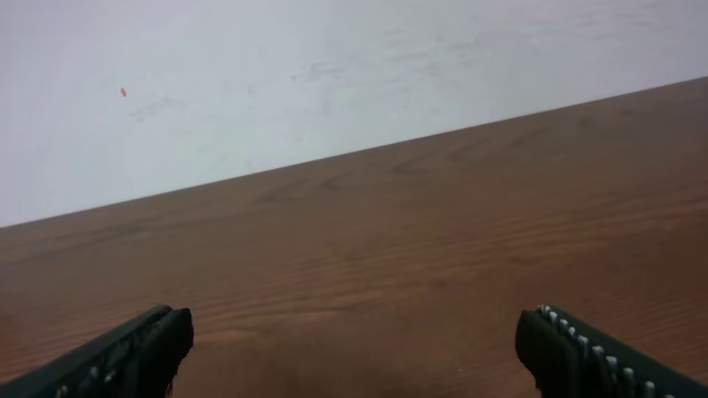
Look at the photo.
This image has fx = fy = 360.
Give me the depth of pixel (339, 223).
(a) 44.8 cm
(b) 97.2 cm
(a) 44.8 cm
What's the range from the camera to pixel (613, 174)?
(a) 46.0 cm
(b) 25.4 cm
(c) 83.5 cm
(a) 46.0 cm
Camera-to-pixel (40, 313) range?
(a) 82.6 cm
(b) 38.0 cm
(b) 38.0 cm
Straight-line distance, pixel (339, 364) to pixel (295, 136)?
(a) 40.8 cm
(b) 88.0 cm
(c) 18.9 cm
(a) 40.8 cm
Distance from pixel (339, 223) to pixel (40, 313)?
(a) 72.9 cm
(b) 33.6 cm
(b) 33.6 cm
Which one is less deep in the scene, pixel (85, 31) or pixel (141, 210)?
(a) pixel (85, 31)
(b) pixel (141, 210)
(a) pixel (85, 31)
